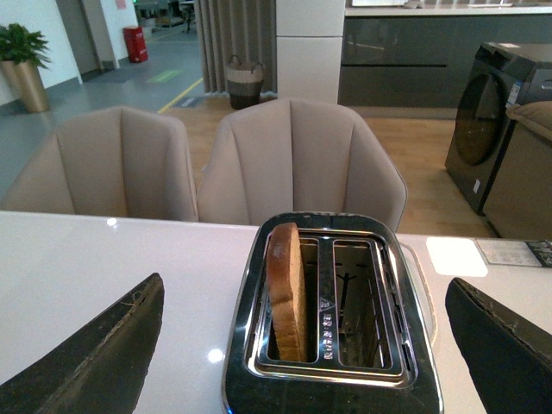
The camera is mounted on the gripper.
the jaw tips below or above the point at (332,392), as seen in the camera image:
above
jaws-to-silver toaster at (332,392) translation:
2.9 cm right; 14.3 cm down; 5.7 cm forward
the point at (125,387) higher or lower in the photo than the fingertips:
lower
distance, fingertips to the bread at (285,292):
15.7 cm
